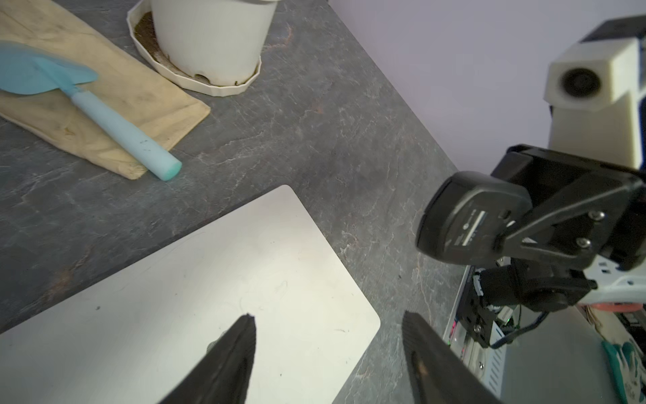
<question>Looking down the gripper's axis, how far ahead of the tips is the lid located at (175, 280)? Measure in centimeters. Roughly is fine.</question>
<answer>9</answer>
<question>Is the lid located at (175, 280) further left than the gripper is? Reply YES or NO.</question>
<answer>YES</answer>
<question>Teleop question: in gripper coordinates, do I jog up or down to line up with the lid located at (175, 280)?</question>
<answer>down</answer>
